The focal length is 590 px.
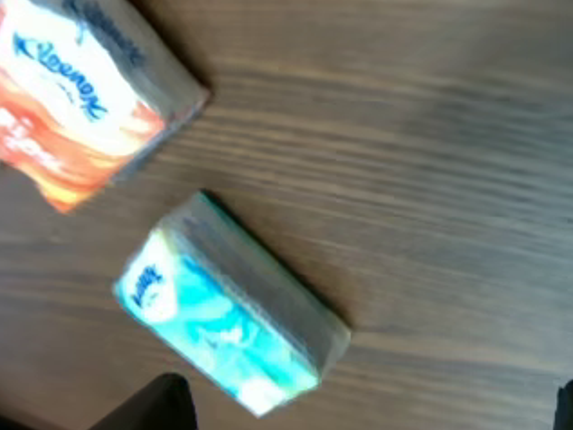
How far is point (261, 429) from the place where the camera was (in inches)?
11.63

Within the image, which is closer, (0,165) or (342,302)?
(342,302)

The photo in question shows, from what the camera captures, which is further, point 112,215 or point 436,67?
point 112,215

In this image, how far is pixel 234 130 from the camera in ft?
0.62

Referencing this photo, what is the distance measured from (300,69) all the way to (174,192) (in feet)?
0.27

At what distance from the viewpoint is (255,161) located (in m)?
0.19

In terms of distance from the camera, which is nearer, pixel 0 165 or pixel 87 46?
pixel 87 46

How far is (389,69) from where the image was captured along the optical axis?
147 mm

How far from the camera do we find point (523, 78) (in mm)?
129

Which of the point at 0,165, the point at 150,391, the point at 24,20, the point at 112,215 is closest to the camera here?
the point at 150,391

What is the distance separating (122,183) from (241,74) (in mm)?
83

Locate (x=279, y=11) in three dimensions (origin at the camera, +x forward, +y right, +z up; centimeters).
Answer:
(15.5, -0.1, 5.4)

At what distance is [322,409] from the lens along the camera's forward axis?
0.26 meters

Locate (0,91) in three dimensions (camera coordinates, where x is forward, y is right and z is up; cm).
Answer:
(17.7, -7.8, 3.5)

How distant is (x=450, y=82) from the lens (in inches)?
5.49

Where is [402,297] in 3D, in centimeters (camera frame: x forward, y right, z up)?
(19.1, 3.9, -2.7)

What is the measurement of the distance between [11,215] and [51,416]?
7.74 inches

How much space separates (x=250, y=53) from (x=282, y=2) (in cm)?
2.0

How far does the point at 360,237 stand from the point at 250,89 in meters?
0.06

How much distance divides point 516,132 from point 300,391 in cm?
11.4

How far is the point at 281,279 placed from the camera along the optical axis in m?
0.20

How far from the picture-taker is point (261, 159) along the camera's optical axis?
189 millimetres

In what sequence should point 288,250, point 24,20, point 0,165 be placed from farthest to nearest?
1. point 0,165
2. point 288,250
3. point 24,20
